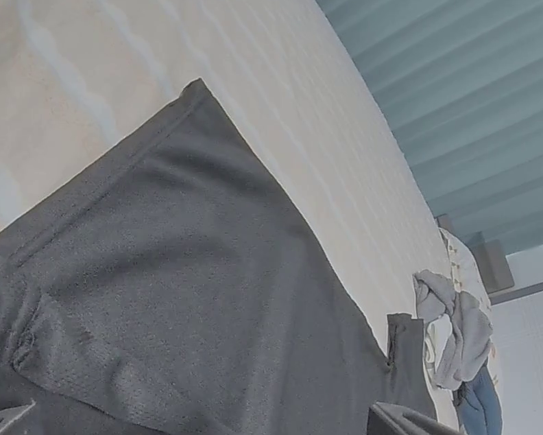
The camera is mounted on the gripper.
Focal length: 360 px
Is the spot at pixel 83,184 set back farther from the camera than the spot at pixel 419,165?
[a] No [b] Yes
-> [a] No
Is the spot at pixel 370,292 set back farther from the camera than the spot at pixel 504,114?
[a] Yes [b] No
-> [b] No
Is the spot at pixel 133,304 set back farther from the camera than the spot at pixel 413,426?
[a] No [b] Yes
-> [b] Yes
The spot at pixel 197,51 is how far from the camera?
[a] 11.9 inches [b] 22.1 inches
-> [a] 11.9 inches
